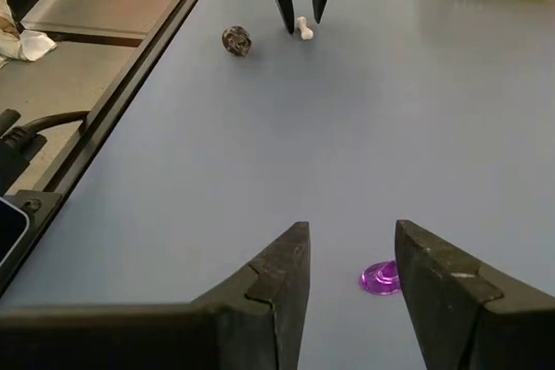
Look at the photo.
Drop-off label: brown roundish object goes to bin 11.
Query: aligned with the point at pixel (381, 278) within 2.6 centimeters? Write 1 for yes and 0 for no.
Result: 0
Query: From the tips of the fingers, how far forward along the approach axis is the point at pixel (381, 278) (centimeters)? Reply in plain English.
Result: For the fingertips to be even with the point at pixel (381, 278), the arm must advance 2.8 centimeters.
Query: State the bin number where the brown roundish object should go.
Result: Bin 11.
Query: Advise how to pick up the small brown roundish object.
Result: Grip it gently from both sides.
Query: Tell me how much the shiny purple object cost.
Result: Can't tell from the photo.
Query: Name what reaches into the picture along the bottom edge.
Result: Dark gripper jaws.
